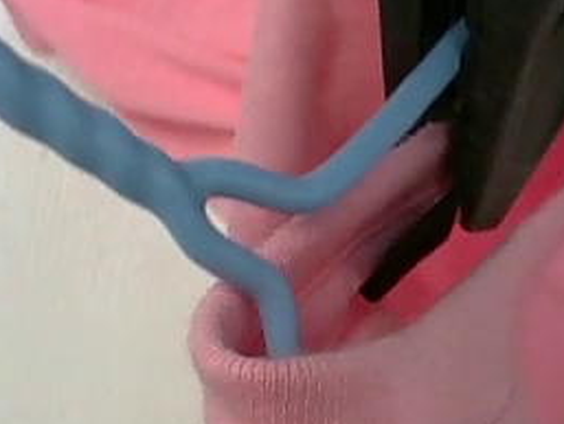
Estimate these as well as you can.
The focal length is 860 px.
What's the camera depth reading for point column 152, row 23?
30.5 centimetres
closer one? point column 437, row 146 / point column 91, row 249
Point column 437, row 146
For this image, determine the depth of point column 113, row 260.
31.5 centimetres
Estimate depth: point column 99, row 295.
31.5 centimetres
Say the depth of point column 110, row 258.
31.5 centimetres
